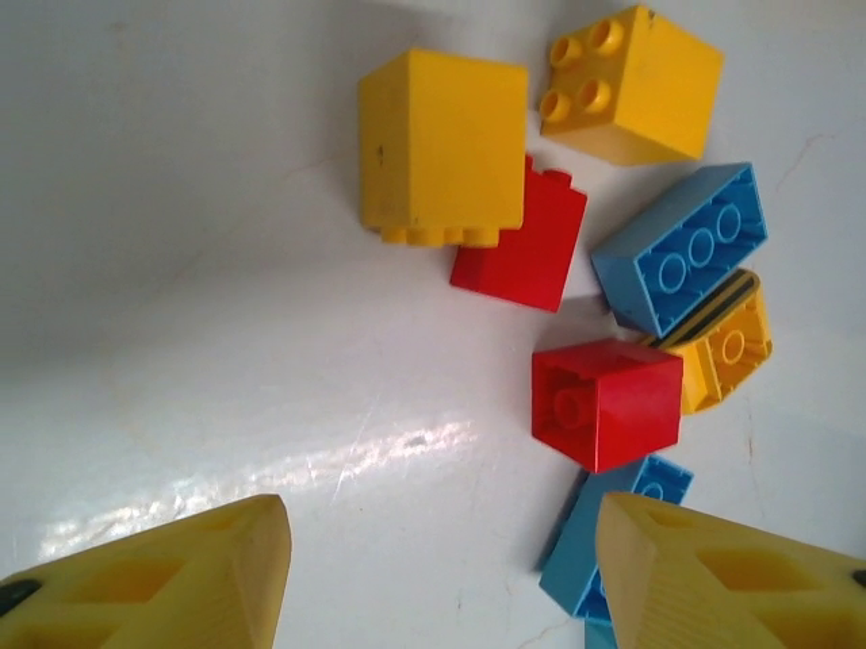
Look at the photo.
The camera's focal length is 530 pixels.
Operator: Give me the in-plane correction for aiming the gripper at the yellow brick located at (443, 142).
Robot: Right by 0 millimeters, then up by 57 millimeters
Operator: How far back from the lens is the yellow brick located at (443, 142)?
Robot: Approximately 120 millimeters
